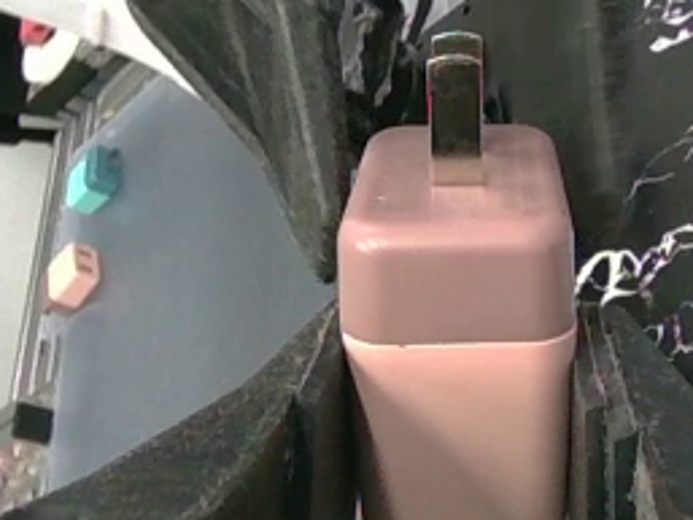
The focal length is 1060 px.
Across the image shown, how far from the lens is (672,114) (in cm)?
46.2

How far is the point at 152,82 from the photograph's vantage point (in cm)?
96.3

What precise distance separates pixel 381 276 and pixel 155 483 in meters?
0.041

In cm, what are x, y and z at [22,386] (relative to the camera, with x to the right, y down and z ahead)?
(-26.4, 10.4, 94.7)

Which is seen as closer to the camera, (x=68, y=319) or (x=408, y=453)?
(x=408, y=453)

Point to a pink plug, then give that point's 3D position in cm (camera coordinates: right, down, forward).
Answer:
[454,324], at (1.2, 0.7, 11.8)

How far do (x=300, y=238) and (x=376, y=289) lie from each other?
37 mm

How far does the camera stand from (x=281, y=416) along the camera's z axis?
10.1cm

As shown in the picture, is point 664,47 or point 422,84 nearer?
point 664,47

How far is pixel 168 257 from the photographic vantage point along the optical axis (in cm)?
81.8

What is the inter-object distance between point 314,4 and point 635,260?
34.0 centimetres

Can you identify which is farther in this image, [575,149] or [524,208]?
[575,149]

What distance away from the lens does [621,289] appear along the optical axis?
45.3 cm

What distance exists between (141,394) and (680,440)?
0.711 metres

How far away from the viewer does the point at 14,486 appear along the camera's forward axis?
0.887m

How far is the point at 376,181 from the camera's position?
0.435 ft

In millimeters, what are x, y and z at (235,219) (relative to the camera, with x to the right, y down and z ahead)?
(-74, -29, 756)

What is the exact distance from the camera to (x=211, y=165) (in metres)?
0.815
